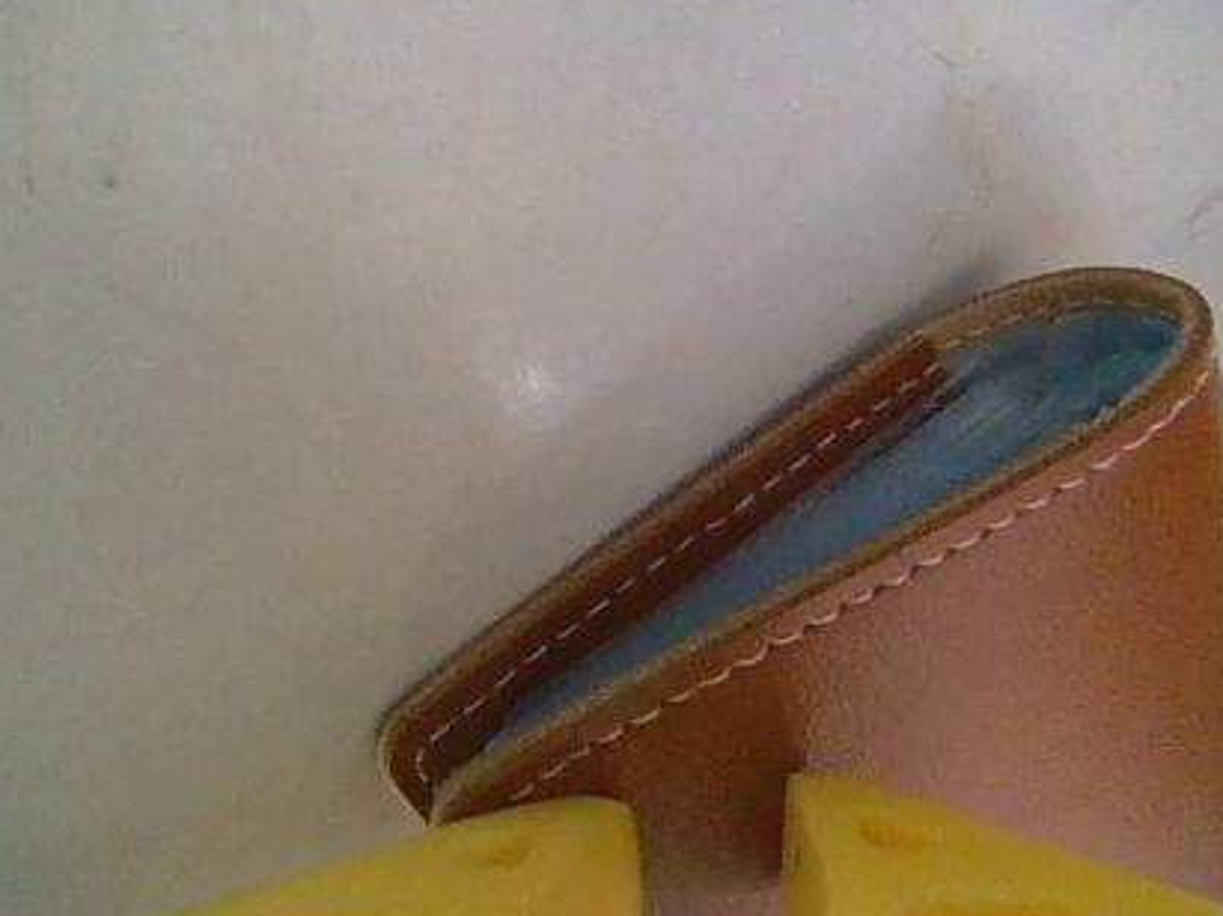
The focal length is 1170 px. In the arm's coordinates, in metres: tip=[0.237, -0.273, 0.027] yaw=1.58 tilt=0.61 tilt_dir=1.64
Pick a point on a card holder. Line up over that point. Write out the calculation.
Card holder: pixel (1016, 637)
Where the gripper would land: (681, 832)
Error right in the picture: about 0.025 m
Error up in the picture: about 0.014 m
Picture right, in the arm's axes = (cos(yaw), sin(yaw)) = (cos(1.58), sin(1.58)) = (-0.009, 1.000)
Picture up, in the arm's axes = (-sin(yaw), cos(yaw)) = (-1.000, -0.009)
Move = error right * picture right + error up * picture up = 0.025 * (-0.009, 1.000) + 0.014 * (-1.000, -0.009) = (-0.014, 0.025) m
Goal = tip + move = (0.237, -0.273) + (-0.014, 0.025) = (0.223, -0.248) m
Length of the move = sqrt((-0.014)^2 + 0.025^2) = 0.029 m
Lined up before moving (within 0.02 m)? 0.029 >= 0.02, so no
